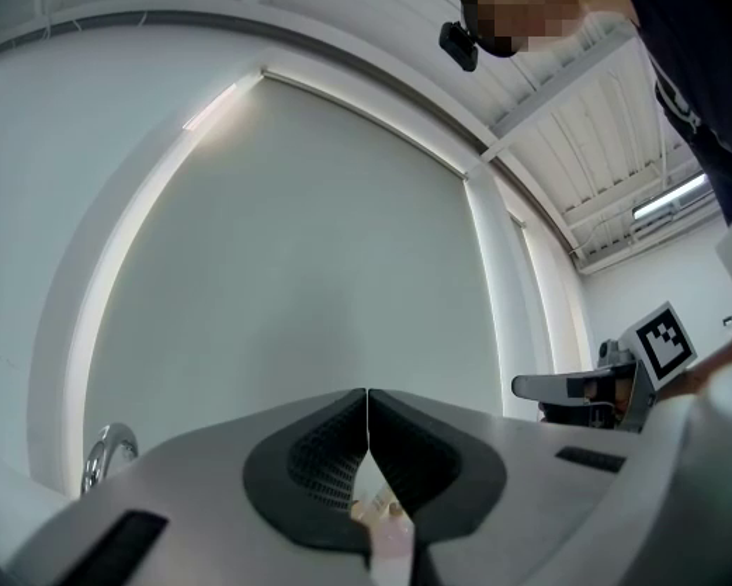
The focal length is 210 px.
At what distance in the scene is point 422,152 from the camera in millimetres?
1304

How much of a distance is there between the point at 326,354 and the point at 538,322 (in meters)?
1.15

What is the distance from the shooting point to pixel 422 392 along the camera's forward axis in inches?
26.41

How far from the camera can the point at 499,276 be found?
3.702ft

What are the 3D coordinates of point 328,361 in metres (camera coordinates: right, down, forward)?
(-0.101, 0.184, 0.551)

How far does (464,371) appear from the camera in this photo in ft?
2.67

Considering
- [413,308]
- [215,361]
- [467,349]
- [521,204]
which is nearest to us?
[215,361]

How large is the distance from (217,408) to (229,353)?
12.7 cm

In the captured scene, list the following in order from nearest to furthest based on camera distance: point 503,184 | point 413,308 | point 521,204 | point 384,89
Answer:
point 413,308
point 384,89
point 503,184
point 521,204

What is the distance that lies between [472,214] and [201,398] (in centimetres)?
169.7

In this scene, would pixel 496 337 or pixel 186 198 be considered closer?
pixel 186 198

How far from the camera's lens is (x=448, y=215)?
116.1cm

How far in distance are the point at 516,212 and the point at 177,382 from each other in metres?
2.59

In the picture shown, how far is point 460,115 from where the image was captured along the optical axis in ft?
3.73

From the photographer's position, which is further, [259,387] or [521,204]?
[521,204]

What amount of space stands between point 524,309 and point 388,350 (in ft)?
2.70

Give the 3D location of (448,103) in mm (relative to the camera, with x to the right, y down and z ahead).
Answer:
(550, -1259, 1067)

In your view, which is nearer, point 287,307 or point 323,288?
point 287,307

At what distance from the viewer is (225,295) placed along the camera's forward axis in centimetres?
46.8

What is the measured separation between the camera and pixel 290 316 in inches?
21.16

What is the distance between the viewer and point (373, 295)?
69.6 cm

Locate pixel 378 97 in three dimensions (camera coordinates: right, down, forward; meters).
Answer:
(0.073, -1.156, 0.985)

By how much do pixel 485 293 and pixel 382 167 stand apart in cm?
87.1
